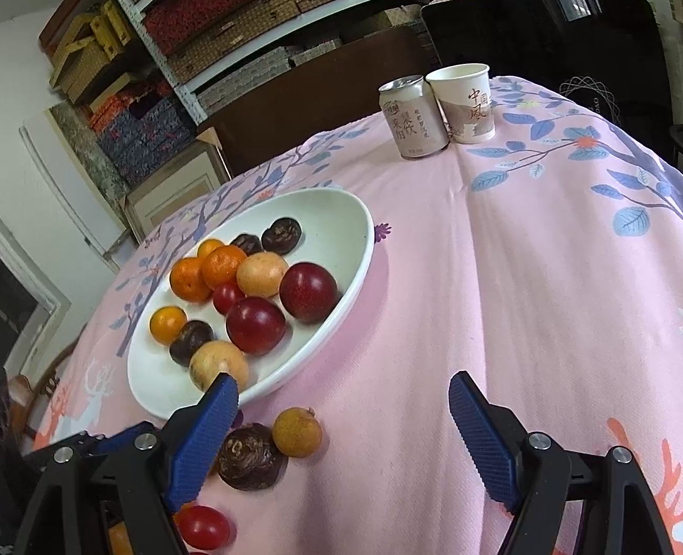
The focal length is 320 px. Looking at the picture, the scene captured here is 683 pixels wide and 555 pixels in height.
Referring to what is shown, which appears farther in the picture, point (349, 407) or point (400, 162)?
point (400, 162)

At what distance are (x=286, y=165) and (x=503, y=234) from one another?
398 mm

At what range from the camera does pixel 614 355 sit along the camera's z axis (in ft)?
0.36

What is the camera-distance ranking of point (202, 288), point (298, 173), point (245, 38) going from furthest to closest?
1. point (245, 38)
2. point (298, 173)
3. point (202, 288)

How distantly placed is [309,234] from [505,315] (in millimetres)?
196

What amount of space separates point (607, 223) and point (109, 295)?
71.1 centimetres

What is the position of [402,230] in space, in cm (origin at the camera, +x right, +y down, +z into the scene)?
(5.0, -3.8, 25.7)

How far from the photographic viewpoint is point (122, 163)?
1.26 m

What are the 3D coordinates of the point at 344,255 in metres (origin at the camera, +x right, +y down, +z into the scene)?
(0.002, -0.017, 0.251)

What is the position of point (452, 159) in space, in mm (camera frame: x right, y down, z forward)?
(117, -127, 310)

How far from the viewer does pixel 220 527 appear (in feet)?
0.41

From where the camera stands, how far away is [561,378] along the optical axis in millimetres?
119

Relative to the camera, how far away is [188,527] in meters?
0.12

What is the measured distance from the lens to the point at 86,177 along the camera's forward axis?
112.1 centimetres

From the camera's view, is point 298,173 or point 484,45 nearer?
point 298,173

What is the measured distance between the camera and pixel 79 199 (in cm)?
108.2

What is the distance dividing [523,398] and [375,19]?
3.935 ft

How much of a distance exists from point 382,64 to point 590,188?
94.9 centimetres

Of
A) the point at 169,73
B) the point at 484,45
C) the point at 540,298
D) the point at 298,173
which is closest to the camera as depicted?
the point at 540,298

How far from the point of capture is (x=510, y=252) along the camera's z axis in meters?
0.19

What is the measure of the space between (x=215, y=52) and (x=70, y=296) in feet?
3.74

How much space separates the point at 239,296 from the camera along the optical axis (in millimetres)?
252
